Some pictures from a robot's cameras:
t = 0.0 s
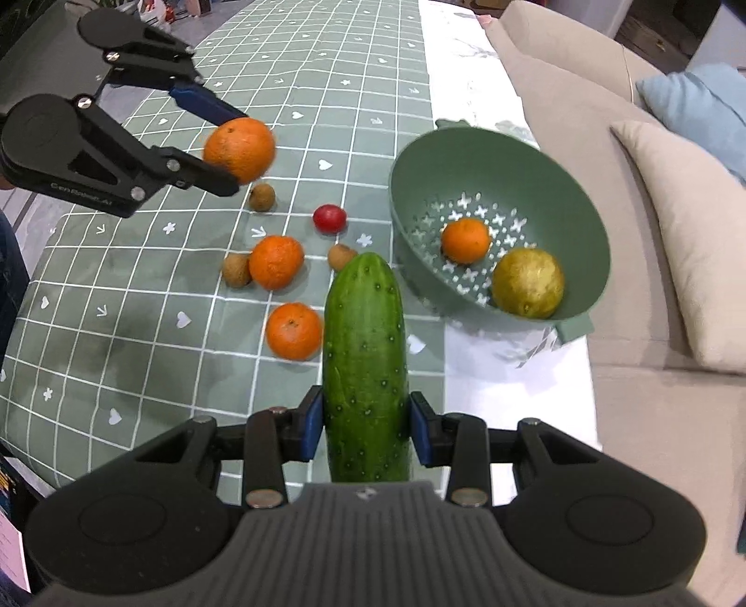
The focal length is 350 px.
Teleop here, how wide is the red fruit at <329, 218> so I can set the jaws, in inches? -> 1.2 inches
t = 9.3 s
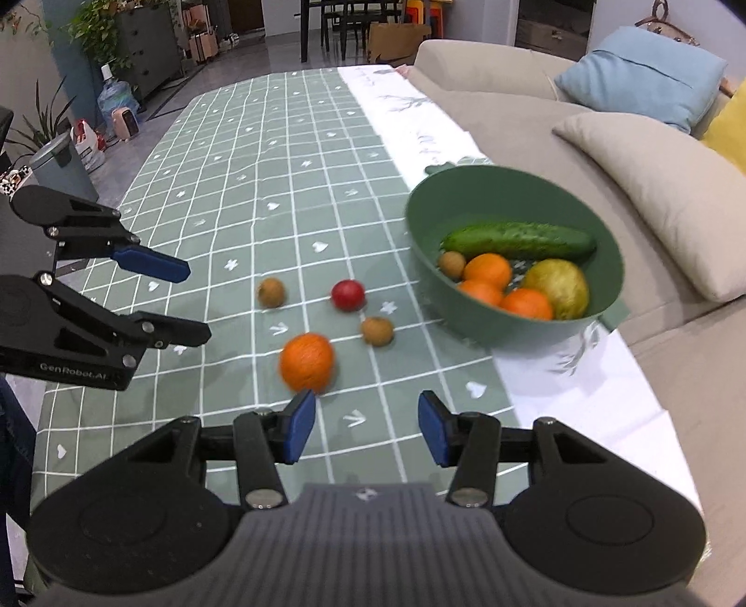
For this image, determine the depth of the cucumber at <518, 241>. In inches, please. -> 11.6 inches
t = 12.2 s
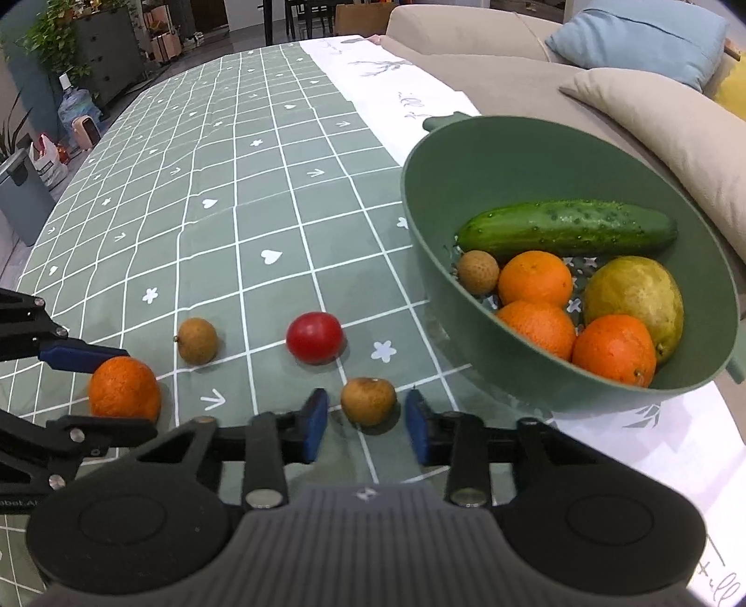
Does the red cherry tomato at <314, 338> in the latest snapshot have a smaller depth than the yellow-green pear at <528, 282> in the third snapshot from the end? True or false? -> true
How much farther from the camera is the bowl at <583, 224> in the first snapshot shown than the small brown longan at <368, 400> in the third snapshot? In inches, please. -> 4.5 inches
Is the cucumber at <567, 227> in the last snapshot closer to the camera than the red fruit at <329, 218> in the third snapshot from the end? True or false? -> true
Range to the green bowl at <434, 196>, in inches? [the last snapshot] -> 7.4 inches
